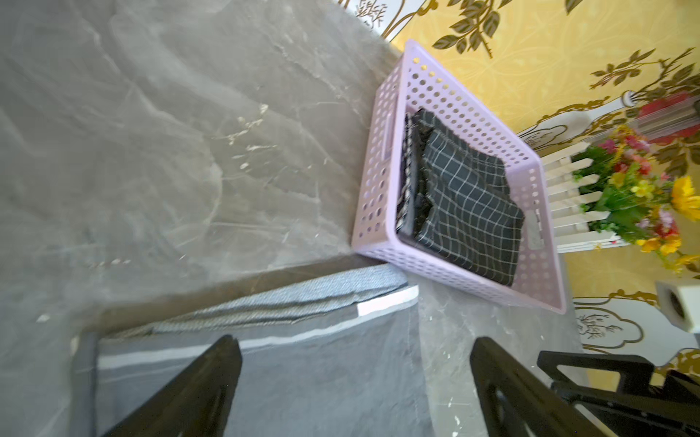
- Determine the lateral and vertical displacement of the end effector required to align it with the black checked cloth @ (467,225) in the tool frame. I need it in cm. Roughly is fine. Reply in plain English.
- To line the gripper up with the black checked cloth @ (467,225) in its own frame, it should move 16 centimeters to the right and 8 centimeters down.
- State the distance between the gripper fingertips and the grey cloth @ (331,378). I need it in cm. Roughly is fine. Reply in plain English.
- Looks like 15 centimeters.
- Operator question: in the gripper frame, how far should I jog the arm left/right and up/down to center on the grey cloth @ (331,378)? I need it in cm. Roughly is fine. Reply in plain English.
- To line the gripper up with the grey cloth @ (331,378) in its own frame, it should move 2 centimeters to the left and 13 centimeters down.
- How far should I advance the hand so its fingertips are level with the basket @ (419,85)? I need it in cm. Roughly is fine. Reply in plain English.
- Around 33 centimeters to go.
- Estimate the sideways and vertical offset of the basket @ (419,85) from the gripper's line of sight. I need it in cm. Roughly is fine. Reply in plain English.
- Move 10 centimeters to the right and 8 centimeters up.
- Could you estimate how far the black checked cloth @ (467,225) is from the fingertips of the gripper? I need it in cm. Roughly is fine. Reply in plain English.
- 29 centimeters, roughly.
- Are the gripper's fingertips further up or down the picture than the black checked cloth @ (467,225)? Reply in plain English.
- The gripper's fingertips are further down in the picture.
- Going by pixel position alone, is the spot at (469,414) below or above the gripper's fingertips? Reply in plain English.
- The spot at (469,414) appears below the gripper's fingertips in the shot.
